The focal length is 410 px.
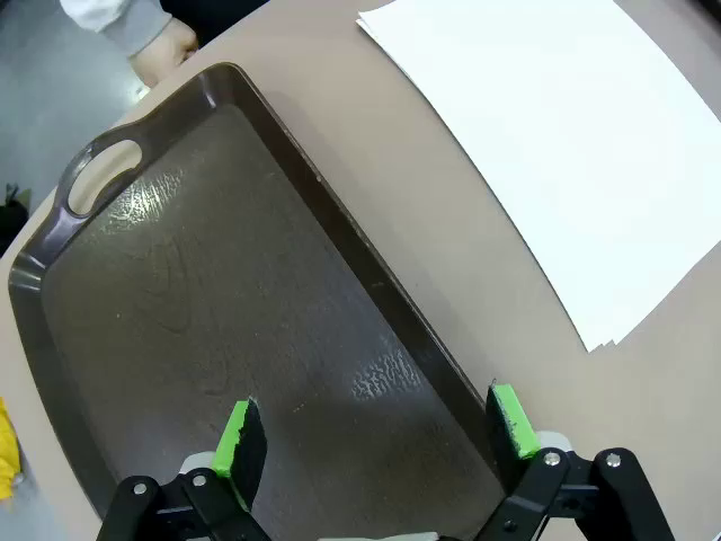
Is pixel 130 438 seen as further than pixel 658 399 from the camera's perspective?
Yes

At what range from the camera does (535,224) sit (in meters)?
0.24

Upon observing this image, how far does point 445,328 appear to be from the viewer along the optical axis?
237mm

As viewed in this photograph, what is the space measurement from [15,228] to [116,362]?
1.73m

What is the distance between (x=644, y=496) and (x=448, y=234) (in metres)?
0.19

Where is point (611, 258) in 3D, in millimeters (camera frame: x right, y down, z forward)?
(163, -9, 227)

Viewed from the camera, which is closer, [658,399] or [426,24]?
[658,399]

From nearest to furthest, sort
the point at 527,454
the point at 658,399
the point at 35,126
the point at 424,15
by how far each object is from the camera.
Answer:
the point at 527,454 < the point at 658,399 < the point at 424,15 < the point at 35,126

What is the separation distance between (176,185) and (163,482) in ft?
0.72

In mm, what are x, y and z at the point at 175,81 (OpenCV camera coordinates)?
(-158, -164, 298)

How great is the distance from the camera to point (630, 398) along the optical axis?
212mm

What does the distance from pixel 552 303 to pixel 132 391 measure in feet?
0.97

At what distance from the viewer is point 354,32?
279 mm

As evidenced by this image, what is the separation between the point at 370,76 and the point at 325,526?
1.015ft

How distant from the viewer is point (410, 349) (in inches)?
9.06

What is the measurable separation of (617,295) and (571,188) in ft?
0.25

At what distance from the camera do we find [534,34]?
25.8 cm

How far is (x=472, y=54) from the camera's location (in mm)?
262

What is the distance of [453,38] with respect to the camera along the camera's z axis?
0.27 meters

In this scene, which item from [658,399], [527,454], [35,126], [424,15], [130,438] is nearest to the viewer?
[527,454]

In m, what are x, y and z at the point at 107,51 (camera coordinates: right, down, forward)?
(-1.248, -1.098, 1.530)

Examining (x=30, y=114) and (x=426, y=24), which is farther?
(x=30, y=114)

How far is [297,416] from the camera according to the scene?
238 millimetres
